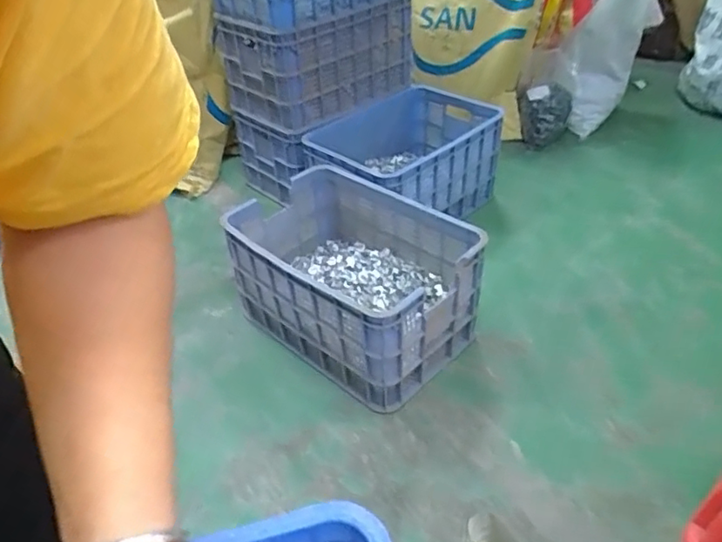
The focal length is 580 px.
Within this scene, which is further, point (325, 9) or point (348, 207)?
point (325, 9)

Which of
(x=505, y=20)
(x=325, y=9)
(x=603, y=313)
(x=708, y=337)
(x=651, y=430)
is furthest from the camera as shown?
(x=505, y=20)

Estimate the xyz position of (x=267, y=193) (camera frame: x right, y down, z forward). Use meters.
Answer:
(-0.313, -0.261, 1.939)

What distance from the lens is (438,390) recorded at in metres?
1.279

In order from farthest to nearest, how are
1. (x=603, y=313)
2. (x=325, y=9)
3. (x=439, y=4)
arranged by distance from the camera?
1. (x=439, y=4)
2. (x=325, y=9)
3. (x=603, y=313)

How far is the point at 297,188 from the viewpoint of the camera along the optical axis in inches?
61.82

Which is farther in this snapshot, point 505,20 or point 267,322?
point 505,20

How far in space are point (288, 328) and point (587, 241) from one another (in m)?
0.828

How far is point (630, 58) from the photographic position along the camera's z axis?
1878mm

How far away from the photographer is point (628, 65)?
184.9 centimetres

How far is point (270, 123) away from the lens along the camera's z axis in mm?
1751

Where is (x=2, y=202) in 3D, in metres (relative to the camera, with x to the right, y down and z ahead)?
(-0.147, -0.028, 0.232)

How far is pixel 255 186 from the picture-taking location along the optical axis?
1.997 m

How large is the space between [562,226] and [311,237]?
68.9 cm

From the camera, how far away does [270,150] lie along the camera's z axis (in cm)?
182.1

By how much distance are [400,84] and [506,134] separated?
1.594 ft

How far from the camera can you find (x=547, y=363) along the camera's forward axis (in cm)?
146.5

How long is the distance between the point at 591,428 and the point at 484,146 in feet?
2.623

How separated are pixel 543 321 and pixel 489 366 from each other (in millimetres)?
277

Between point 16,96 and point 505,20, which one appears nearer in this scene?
point 16,96

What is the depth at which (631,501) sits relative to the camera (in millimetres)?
1031

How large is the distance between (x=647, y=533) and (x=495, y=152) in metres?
1.036

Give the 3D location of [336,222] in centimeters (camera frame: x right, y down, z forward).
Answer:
(-6.6, -12.8, 154.4)
